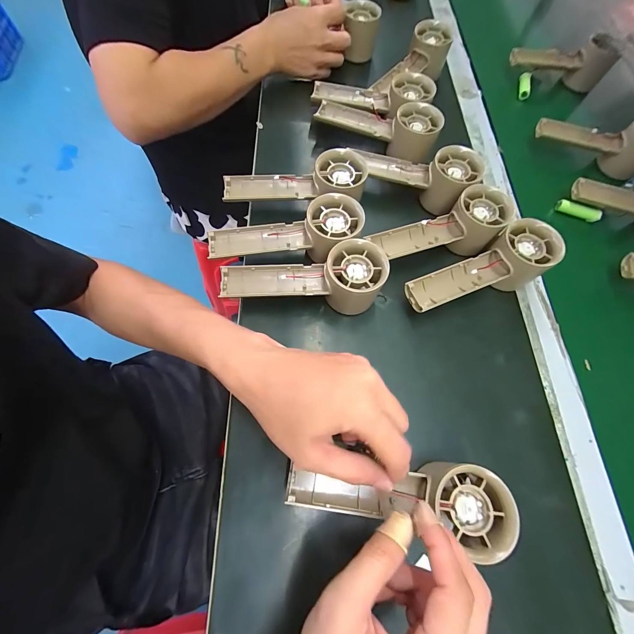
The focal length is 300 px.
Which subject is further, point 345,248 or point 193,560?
point 193,560

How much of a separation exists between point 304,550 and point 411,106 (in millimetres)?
492

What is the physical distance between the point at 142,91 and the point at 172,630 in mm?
1026

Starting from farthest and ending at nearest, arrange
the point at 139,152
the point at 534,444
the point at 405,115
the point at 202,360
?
the point at 139,152 > the point at 405,115 > the point at 534,444 > the point at 202,360

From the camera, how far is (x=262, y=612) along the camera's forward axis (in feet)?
0.751

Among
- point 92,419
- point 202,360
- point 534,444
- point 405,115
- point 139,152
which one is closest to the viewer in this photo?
point 202,360

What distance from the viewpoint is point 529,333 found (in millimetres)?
318

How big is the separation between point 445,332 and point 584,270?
260 millimetres

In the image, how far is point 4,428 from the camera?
0.737 feet

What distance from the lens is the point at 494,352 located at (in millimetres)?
305

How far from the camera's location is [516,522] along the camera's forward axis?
0.644 feet

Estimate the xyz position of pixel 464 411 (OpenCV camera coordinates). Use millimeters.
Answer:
(142, 91, 286)

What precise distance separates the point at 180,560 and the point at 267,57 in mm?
650

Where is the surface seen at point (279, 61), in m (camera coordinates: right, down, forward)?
(-0.052, -0.351, 0.408)

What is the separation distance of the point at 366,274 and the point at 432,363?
0.382ft

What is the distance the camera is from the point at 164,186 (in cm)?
60.8

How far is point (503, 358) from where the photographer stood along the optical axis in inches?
11.93

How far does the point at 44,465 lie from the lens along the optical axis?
25.5 centimetres

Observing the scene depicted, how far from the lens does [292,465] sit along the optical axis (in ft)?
0.762

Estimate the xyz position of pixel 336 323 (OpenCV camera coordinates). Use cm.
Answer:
(2.1, 0.7, 31.3)

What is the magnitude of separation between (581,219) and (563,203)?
0.110 feet

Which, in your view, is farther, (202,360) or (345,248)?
(345,248)

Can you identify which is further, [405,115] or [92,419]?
[405,115]
